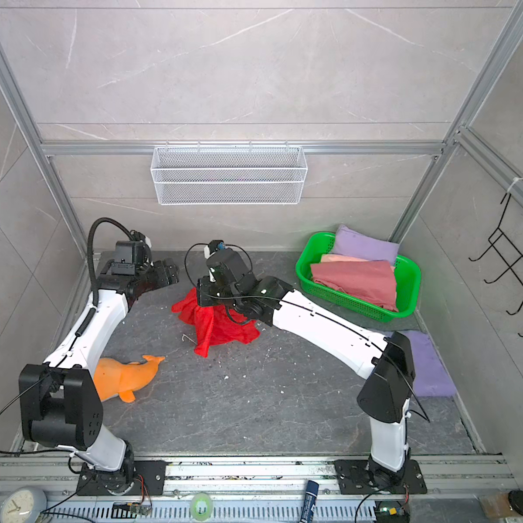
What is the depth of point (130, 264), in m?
0.66
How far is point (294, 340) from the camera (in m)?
0.99
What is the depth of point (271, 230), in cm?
120.2
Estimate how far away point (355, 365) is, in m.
0.50
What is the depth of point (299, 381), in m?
0.91
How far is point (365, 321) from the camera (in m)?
1.03
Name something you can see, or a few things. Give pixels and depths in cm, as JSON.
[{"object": "green plastic basket", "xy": [407, 275], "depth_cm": 105.7}, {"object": "pink folded t shirt", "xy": [373, 283], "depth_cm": 100.4}, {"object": "purple t shirt in basket", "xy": [347, 242], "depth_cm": 109.3}]
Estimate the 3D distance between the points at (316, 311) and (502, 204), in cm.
58.4
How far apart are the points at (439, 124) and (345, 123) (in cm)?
27.4
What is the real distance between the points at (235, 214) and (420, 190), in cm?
61.2
